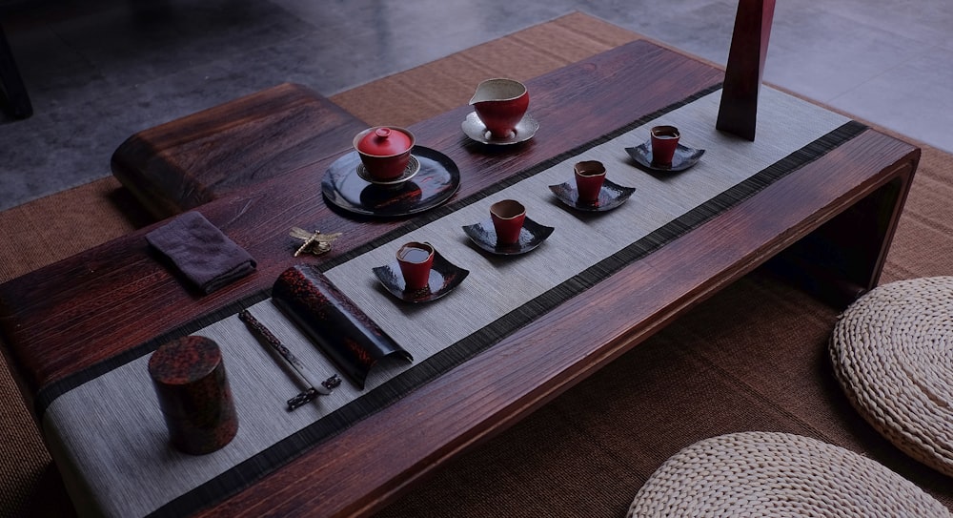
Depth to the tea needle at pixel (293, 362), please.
About 137.5 cm.
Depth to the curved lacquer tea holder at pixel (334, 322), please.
About 139.8 cm.
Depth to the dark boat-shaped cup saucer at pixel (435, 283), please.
About 148.1 cm.
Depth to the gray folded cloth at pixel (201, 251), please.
About 152.0 cm.
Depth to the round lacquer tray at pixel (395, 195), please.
About 164.5 cm.
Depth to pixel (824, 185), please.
About 165.6 cm.
